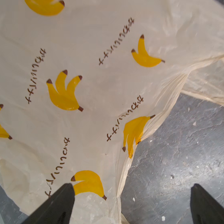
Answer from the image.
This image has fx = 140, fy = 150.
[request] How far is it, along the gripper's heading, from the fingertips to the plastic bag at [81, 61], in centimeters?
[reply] Approx. 15.3 centimeters.
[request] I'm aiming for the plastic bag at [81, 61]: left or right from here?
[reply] Left.
